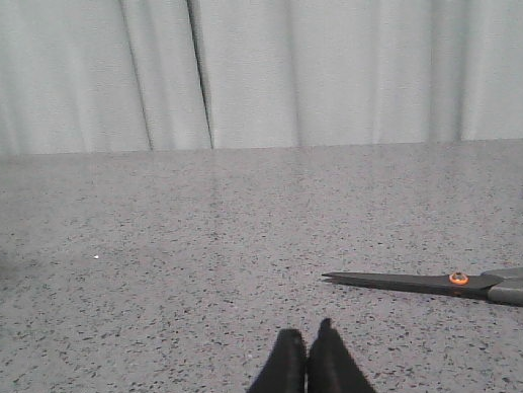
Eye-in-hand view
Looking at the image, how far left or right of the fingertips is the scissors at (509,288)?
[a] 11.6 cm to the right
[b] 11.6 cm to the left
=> a
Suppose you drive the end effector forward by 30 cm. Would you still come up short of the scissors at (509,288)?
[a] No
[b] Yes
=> a
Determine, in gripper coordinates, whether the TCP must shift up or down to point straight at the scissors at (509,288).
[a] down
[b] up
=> a
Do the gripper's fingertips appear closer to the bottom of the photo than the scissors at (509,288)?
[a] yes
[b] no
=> a
